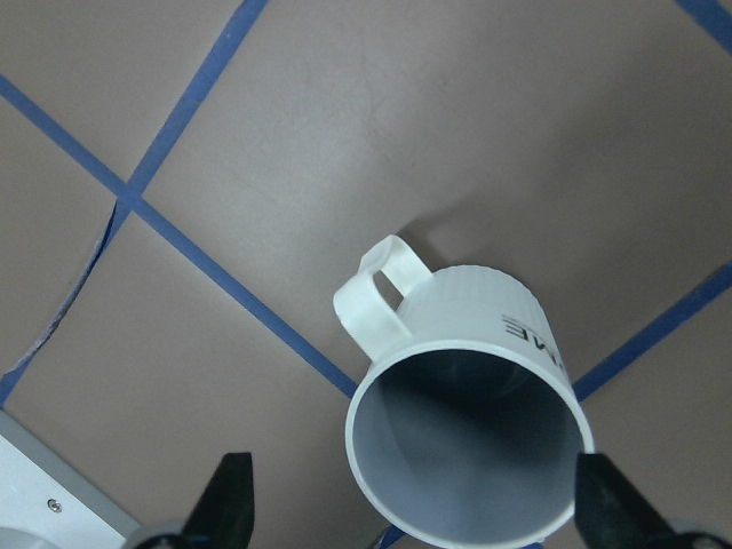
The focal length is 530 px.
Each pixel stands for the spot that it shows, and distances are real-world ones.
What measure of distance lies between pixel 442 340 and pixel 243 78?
0.488 ft

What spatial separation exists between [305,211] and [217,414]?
12.7 cm

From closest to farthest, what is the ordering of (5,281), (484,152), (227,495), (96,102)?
(227,495), (484,152), (96,102), (5,281)

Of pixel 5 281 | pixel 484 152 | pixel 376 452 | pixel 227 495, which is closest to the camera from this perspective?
pixel 227 495

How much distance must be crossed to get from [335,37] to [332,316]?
4.95 inches

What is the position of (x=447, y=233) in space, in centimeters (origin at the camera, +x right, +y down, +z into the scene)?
(3.4, -1.8, 23.6)

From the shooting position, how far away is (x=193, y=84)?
0.239m

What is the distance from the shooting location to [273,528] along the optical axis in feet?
1.003

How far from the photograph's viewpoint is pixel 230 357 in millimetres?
277

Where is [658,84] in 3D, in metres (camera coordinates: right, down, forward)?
(0.111, -0.073, 0.203)

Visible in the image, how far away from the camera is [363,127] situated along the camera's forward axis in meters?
0.229

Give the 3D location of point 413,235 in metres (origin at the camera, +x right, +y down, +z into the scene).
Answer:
(0.019, -0.017, 0.239)

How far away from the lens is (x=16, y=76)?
25.3 cm

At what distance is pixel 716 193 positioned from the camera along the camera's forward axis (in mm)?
211

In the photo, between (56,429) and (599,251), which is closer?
(599,251)

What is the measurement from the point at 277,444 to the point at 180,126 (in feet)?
0.561

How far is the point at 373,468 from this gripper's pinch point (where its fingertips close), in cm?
3.3

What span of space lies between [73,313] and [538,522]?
0.827 feet

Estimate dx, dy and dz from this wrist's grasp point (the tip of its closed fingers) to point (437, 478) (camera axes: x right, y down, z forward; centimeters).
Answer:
(1.4, 2.2, 4.7)

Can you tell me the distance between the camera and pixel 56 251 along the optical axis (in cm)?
27.8

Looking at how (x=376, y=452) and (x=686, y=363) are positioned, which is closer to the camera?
(x=376, y=452)

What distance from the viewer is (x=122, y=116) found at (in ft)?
0.815

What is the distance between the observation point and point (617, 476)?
0.130 metres

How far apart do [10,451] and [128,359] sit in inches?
4.38

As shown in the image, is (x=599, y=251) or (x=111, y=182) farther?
(x=111, y=182)

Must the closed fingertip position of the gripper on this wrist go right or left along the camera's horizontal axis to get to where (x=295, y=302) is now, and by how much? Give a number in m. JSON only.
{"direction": "left", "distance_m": 0.049}

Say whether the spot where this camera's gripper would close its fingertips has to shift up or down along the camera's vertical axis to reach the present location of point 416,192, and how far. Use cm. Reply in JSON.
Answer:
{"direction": "up", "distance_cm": 9.4}
